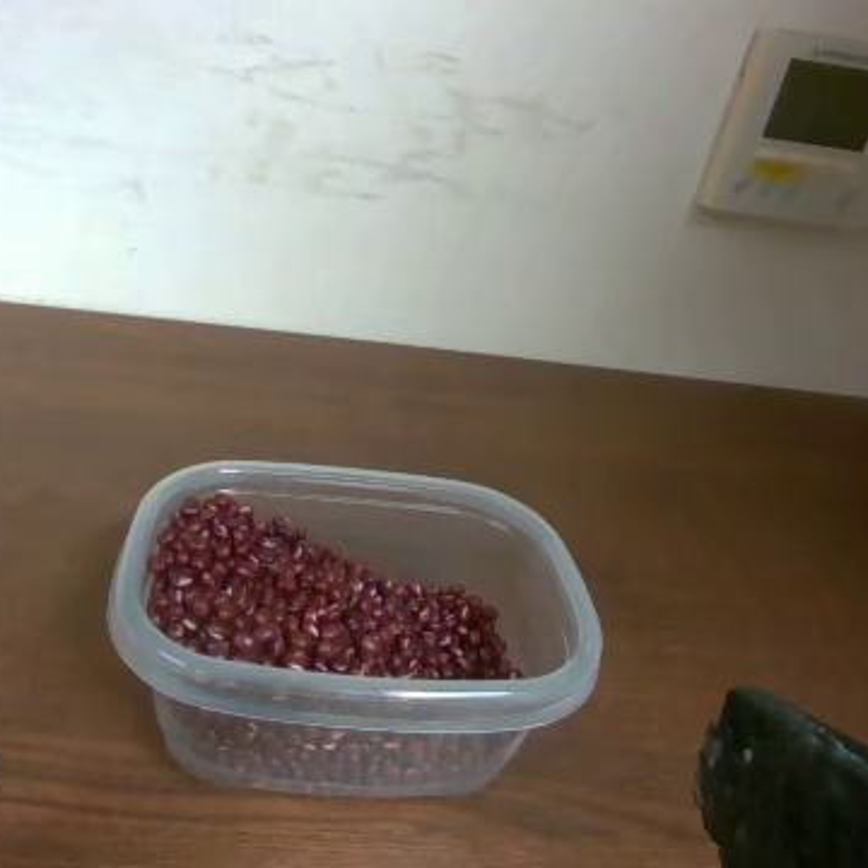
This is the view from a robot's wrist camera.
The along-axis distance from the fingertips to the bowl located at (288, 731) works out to 11.4 centimetres.
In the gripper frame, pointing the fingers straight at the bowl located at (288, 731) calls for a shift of 1.8 centimetres to the left and 11.8 centimetres down.
